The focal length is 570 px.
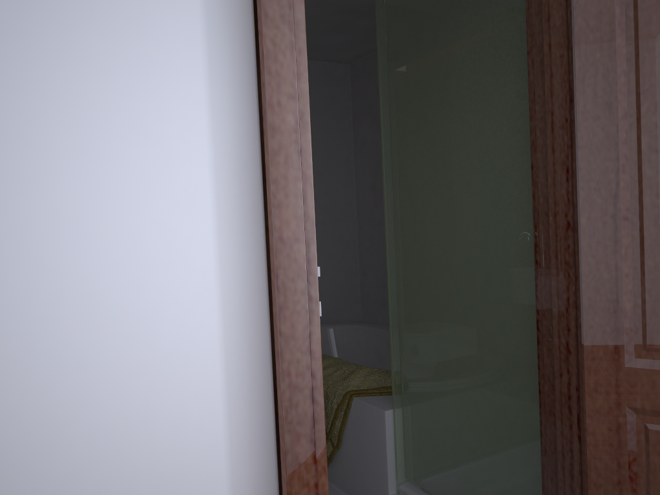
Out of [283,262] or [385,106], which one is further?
[385,106]

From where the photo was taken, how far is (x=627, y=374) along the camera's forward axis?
1257mm

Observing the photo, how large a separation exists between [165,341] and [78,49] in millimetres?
448

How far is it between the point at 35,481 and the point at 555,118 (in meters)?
1.27

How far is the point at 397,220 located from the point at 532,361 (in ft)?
2.42

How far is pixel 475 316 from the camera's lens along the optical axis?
5.94 feet

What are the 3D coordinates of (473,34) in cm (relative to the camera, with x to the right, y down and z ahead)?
(44, -65, 174)

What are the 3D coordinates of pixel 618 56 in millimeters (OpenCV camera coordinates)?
(621, -412, 1231)

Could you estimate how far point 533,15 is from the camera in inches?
56.2

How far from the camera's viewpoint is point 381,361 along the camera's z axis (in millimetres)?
3667

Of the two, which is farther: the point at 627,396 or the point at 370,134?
the point at 370,134

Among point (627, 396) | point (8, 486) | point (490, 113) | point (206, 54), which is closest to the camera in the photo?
point (8, 486)

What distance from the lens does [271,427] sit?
0.98 metres

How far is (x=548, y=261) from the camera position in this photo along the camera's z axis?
1435mm

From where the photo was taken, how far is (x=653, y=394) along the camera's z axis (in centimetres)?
123

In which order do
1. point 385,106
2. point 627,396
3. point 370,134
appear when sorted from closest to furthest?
point 627,396 < point 385,106 < point 370,134

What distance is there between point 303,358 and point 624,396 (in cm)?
78

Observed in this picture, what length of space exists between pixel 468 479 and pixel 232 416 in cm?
122

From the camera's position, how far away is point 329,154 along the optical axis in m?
4.08

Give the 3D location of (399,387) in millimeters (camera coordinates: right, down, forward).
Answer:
(264, 532, 2179)

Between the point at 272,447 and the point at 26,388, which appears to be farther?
the point at 272,447

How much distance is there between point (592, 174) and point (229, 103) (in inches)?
32.5

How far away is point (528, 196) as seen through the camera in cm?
160
